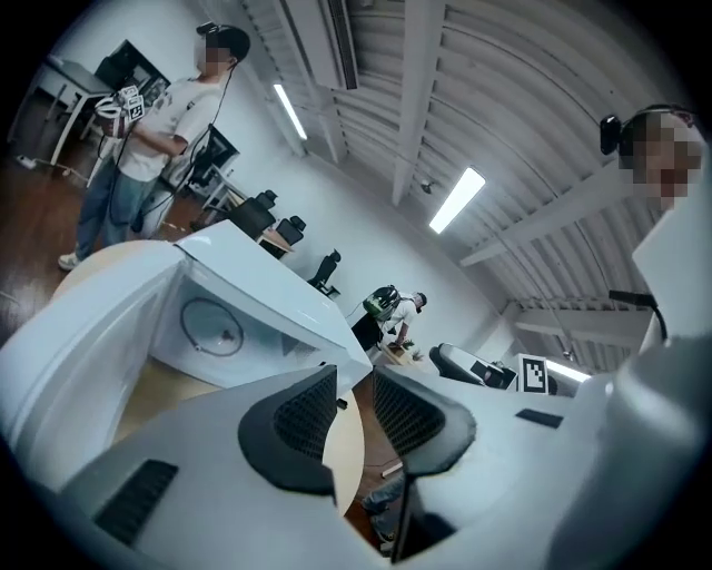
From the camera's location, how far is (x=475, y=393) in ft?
0.202

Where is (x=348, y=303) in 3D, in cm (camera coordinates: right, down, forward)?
(-16.2, 36.2, 319.9)

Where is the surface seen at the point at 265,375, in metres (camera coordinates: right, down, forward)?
(-0.236, 0.235, 0.372)

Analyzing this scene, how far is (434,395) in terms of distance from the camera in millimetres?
66

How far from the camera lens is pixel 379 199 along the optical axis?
318.6 centimetres

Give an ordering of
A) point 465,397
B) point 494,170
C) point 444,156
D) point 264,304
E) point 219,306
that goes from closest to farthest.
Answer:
1. point 465,397
2. point 264,304
3. point 219,306
4. point 494,170
5. point 444,156

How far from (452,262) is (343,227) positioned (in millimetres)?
2235

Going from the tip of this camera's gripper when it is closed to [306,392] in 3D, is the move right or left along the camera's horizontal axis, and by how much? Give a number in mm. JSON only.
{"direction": "left", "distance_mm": 35}

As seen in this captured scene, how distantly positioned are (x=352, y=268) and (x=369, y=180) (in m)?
1.920

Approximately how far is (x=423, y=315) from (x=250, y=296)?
10.430 feet

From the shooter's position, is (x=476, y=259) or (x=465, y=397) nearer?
(x=465, y=397)

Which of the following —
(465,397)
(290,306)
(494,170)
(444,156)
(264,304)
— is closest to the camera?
(465,397)

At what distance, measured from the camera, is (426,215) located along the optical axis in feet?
10.009

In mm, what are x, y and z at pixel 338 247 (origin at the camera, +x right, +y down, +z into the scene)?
(-363, -723, 3252)

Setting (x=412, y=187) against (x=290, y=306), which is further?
(x=412, y=187)

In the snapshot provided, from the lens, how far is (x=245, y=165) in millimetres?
3199

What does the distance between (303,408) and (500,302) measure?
13.043 feet

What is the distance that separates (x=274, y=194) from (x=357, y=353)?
3848mm

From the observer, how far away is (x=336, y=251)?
2965 millimetres

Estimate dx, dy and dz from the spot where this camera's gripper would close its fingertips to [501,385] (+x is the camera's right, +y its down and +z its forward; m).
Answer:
(0.203, 0.096, 0.070)

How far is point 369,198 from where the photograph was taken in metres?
3.212

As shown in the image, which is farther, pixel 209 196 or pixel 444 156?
pixel 209 196

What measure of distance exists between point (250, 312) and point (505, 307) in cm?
402.6

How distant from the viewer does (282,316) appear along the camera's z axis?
266mm

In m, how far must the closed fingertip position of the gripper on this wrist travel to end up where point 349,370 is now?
0.288

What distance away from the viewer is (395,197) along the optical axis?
9.686 feet

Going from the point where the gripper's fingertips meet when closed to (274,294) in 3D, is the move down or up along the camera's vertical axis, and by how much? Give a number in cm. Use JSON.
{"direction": "up", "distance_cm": 3.5}
